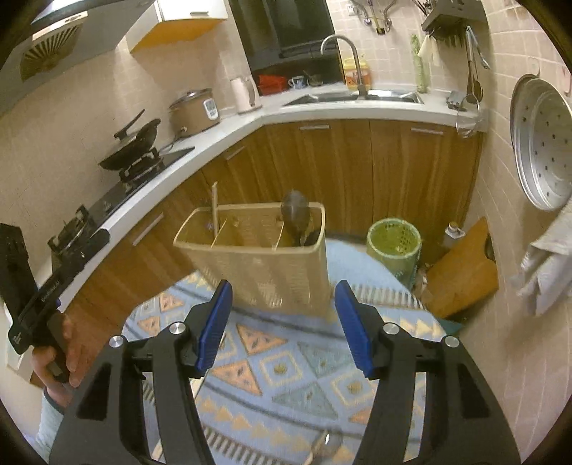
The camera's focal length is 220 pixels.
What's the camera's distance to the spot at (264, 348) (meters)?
0.280 meters

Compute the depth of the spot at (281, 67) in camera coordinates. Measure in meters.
1.261 meters

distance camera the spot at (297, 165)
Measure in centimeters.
110.3 centimeters

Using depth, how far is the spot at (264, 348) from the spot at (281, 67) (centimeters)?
167.4 centimeters

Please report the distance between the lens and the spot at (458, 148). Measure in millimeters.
649 millimeters

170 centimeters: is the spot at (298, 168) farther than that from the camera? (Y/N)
N

